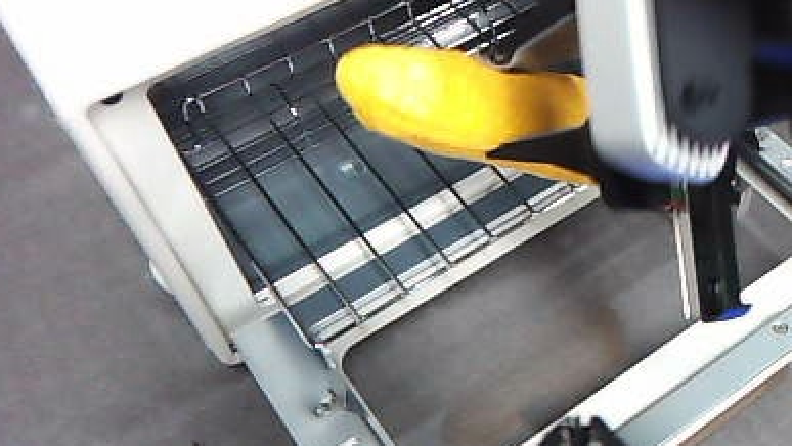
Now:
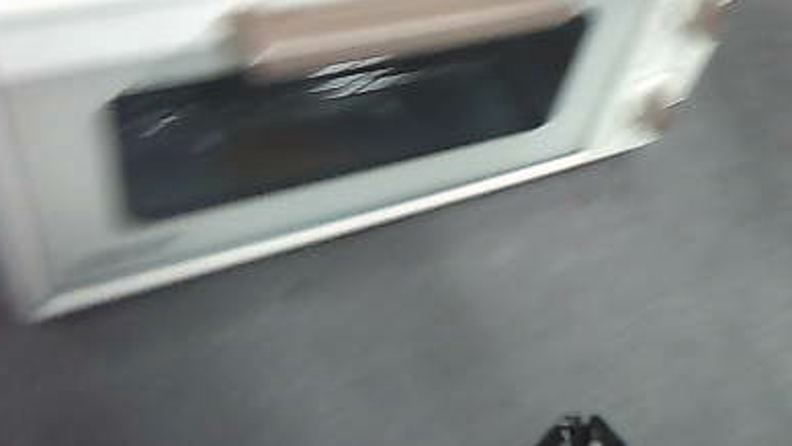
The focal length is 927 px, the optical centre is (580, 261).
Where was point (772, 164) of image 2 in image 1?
out of view
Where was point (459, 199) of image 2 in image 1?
hidden
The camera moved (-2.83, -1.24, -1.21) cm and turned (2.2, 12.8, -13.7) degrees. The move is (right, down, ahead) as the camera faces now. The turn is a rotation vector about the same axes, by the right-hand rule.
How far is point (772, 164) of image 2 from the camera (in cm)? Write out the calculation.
Same point in image 1: out of view, so can't triangulate
Depth ≈ 64.4 cm
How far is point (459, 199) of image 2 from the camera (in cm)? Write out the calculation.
Same point in image 1: hidden, so can't triangulate
Depth ≈ 53.8 cm
